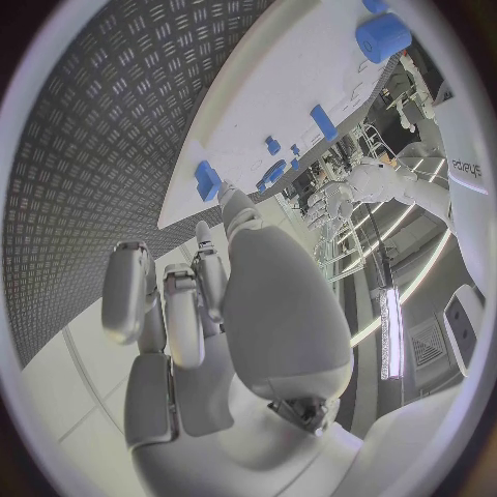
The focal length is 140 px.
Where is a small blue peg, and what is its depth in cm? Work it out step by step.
Pixel: (207, 181)
Endpoints: (197, 185), (217, 175)
Span in pixels = √((217 - 197)² + (185 - 175)²) = 22 px
Actual span ≈ 2.0 cm
Depth = focal length × actual span / span in pixels = 140 × 2.0 / 22 = 12.7 cm
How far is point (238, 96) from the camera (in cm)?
6.8
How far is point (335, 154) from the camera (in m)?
0.713
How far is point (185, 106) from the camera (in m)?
0.068
